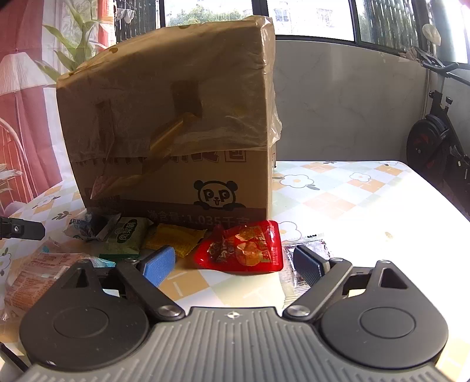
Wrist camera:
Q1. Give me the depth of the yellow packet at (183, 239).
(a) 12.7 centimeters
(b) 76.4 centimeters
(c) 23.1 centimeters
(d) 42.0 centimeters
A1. c

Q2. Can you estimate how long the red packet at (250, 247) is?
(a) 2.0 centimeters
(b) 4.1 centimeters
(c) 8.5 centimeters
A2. c

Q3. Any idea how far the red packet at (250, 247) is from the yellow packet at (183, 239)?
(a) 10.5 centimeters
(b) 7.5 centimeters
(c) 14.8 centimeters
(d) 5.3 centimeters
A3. b

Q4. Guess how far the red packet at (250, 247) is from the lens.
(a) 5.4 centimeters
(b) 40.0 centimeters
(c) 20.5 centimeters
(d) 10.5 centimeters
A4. c

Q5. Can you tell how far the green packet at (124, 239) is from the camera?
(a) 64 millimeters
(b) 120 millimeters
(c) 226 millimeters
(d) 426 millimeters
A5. c

